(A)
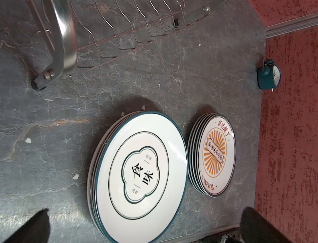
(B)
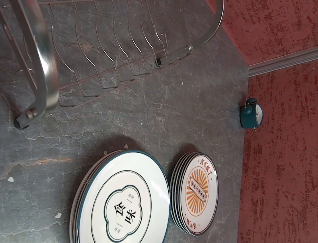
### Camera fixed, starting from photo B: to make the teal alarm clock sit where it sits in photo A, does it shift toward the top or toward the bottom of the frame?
Toward the top.

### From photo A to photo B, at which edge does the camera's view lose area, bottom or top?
Bottom.

